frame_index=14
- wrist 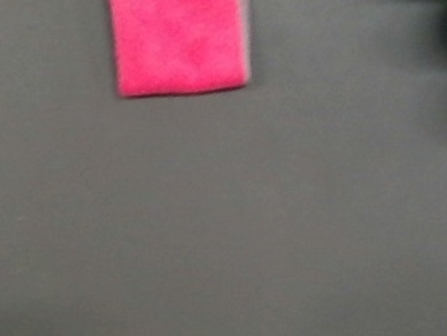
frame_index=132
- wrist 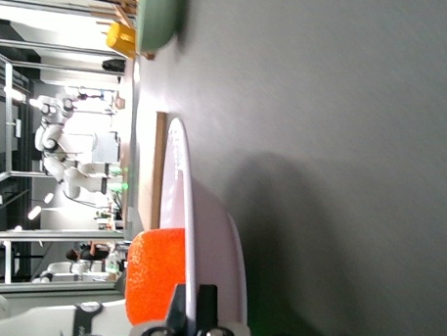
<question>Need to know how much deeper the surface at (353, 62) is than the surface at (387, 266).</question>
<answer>2.4 centimeters.</answer>
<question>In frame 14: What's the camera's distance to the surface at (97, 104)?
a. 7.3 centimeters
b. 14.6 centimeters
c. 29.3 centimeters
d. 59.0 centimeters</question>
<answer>d.</answer>
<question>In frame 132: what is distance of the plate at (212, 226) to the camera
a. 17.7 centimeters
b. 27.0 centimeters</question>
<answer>a.</answer>
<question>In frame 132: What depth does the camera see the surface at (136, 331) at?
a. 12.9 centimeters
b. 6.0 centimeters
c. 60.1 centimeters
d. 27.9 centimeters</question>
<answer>a.</answer>
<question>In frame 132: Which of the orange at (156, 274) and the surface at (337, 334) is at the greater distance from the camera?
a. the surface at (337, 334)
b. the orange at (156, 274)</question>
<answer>b.</answer>
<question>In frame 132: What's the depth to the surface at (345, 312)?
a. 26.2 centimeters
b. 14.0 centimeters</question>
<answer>b.</answer>
